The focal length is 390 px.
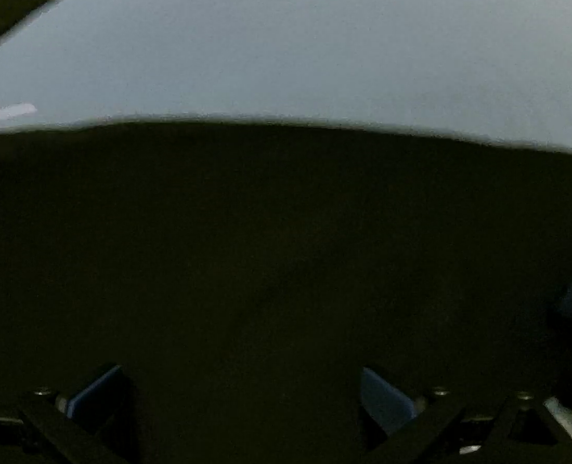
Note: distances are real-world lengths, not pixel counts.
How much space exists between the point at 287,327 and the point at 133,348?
62mm

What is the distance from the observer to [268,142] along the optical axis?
18.6cm

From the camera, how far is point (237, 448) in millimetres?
132

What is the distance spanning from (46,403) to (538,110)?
0.310 metres

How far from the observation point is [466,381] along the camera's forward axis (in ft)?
0.491

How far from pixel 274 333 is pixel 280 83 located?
13.0 cm

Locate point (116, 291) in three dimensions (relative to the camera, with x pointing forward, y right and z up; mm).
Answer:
(152, -71, -24)

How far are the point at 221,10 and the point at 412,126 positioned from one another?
0.455ft

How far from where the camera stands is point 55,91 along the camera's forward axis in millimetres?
191

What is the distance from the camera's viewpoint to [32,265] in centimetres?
15.2

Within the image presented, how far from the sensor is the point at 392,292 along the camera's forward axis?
160 mm

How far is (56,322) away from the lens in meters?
0.141

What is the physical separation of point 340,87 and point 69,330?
18.1cm

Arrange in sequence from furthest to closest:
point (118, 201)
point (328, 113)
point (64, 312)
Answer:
1. point (328, 113)
2. point (118, 201)
3. point (64, 312)

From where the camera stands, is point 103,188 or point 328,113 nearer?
point 103,188

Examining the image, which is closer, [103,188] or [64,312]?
[64,312]

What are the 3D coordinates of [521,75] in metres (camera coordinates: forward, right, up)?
(0.233, 0.175, 0.120)

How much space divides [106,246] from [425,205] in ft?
0.496

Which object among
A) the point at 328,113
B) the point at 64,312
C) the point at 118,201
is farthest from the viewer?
the point at 328,113

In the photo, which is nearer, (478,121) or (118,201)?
(118,201)

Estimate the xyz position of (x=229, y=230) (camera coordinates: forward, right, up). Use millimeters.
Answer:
(169, -24, 1)

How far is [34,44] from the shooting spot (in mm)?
206

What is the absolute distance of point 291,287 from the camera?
15.5cm
